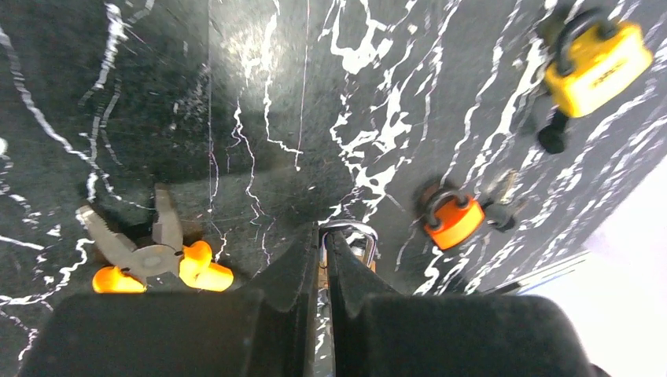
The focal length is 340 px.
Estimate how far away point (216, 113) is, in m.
0.135
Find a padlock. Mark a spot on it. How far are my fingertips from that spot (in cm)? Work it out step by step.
Where the fingertips would meet: at (321, 232), depth ≈ 14.9 cm
Padlock: at (455, 214), depth ≈ 25.4 cm
Ahead = object depth - fingertip depth = 25.4 - 14.9 = 10.5 cm
Right of the fingertips ≈ 9.8 cm
Down from the fingertips ≈ -0.1 cm
Distance = √(ahead² + right² + down²) = √(10.5² + 9.8² + (-0.1)²) = 14.4 cm
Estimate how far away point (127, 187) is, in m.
0.138
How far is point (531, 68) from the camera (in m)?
0.207
